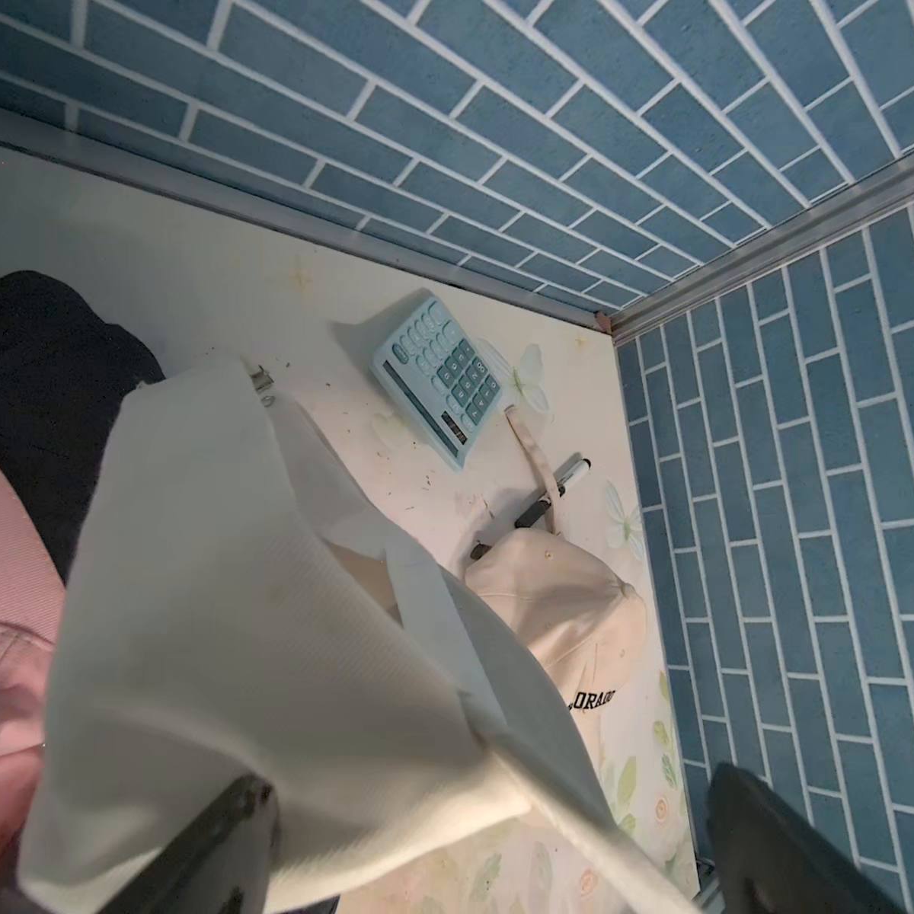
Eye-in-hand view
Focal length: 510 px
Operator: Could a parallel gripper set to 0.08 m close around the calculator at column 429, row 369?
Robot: no
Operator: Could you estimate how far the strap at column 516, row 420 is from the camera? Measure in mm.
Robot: Around 573 mm.
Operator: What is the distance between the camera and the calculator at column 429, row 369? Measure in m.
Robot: Approximately 0.475 m.
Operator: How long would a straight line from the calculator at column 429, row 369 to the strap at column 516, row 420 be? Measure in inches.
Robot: Somewhere around 5.3 in.
